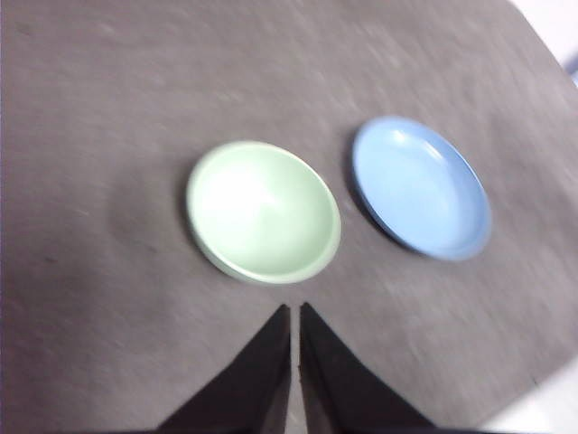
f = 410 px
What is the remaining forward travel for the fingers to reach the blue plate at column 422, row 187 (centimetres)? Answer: 41 cm ahead.
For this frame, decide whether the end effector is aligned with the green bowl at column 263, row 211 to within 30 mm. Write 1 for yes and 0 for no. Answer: 0
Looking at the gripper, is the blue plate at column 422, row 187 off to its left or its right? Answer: For the blue plate at column 422, row 187, it's right.
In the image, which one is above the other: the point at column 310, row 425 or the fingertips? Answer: In the image, the fingertips are above the point at column 310, row 425.
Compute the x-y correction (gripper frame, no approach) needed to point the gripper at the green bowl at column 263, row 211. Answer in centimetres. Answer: It's 3 cm left and 6 cm down in the gripper's frame.
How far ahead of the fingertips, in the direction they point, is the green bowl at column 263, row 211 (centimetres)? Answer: The green bowl at column 263, row 211 is 27 cm ahead.
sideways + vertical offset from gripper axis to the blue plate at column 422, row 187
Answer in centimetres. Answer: To line the gripper up with the blue plate at column 422, row 187 in its own frame, it should move 16 cm right and 8 cm down.
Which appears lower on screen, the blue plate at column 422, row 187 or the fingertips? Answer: In the photo, the fingertips appear lower than the blue plate at column 422, row 187.
